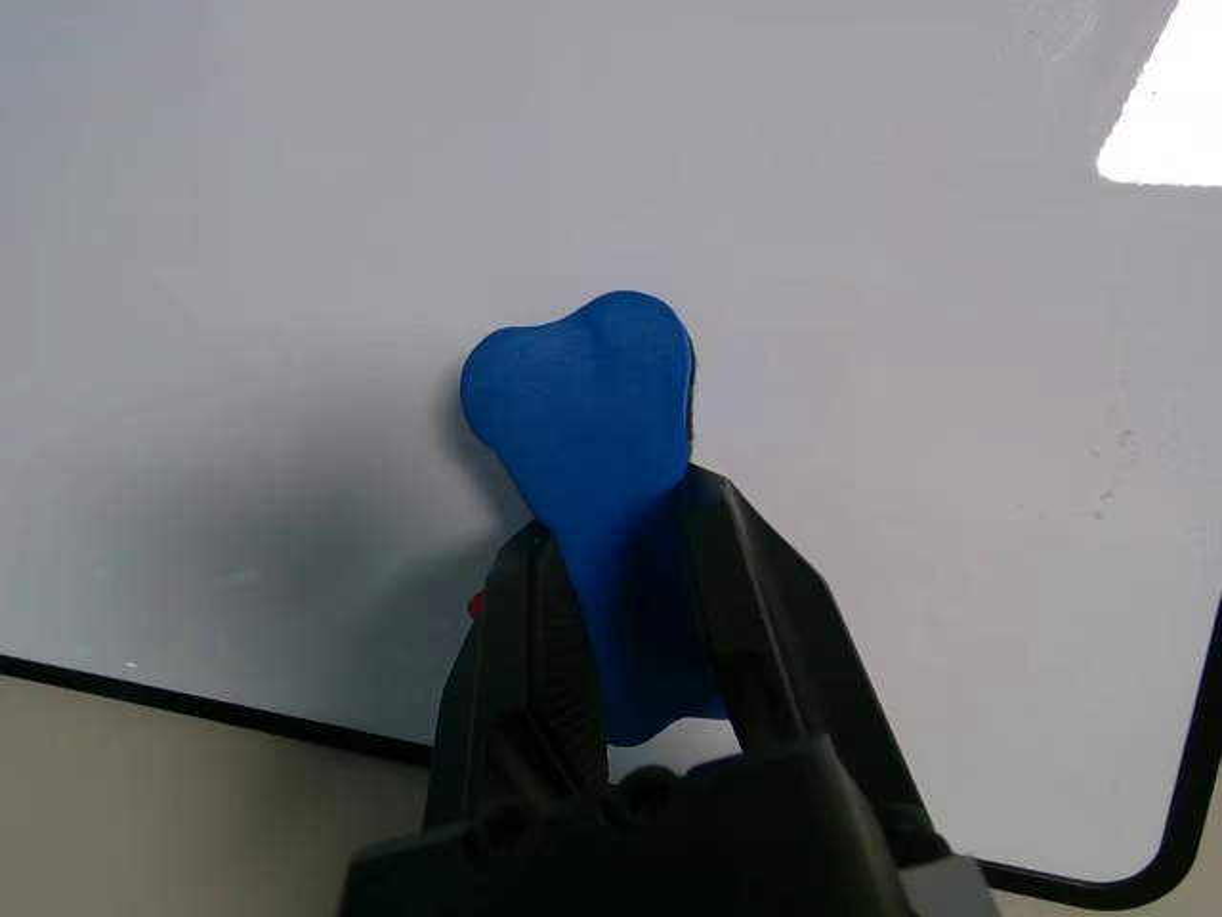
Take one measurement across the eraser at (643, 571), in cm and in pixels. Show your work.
True size ≈ 7.4 cm
Endpoints: (558, 320), (691, 714)
Size in the image = √((691 - 558)² + (714 - 320)²) = 416 px
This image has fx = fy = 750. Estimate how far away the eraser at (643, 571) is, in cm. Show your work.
Depth = focal length × true size / size in the image = 750 × 7.4 / 416 = 13.3 cm
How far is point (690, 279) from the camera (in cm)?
15.1
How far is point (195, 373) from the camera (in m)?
0.163
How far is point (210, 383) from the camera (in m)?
0.163
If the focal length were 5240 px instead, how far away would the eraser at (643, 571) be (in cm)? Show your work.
Depth = focal length × true size / size in the image = 5240 × 7.4 / 416 = 93.2 cm
